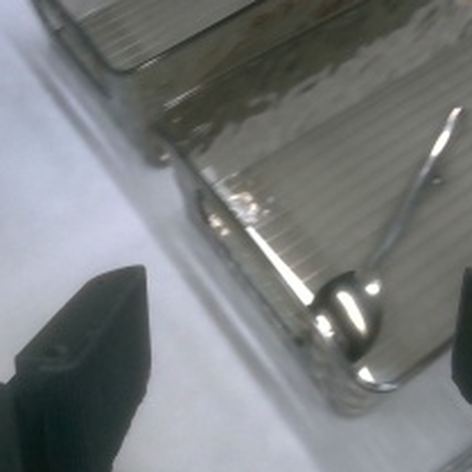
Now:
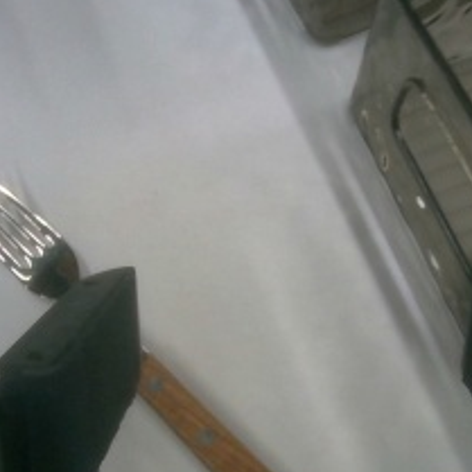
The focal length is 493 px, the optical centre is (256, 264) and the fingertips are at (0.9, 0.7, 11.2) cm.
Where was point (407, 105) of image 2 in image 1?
[207, 206]
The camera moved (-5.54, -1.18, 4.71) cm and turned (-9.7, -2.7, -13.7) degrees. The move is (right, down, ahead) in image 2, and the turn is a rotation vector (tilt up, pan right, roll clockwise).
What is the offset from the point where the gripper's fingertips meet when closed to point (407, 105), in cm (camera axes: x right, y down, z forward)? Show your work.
In image 1: (207, 206)
Lens distortion: small
With the camera's turn undone = (207, 206) rotated by (9.7, 2.7, 13.7) degrees = (255, 112)
Shift in x = 255 - 407 = -152 px
Pixels from centre = 255 - 256 = -1 px
Depth = (focal length · move right - pixels from centre · move ahead) / shift = (493 · (-5.54) - (-1) · 4.71) / (-152) = (-2731.22 - (-4.71)) / (-152) = -2726.51 / (-152) = 17.9 cm
Right of the camera = (x - centre x) · depth / focal length = (407 - 256) · 17.9 / 493 = 5.5 cm
Down from the camera = (y - centre y) · depth / focal length = (105 - 264) · 17.9 / 493 = -5.8 cm
Offset = (right, down, depth) - fingertips = (5.5, -5.8, 17.9) - (0.9, 0.7, 11.2) = (4.6, -6.5, 6.7) cm
Between the fingers? no
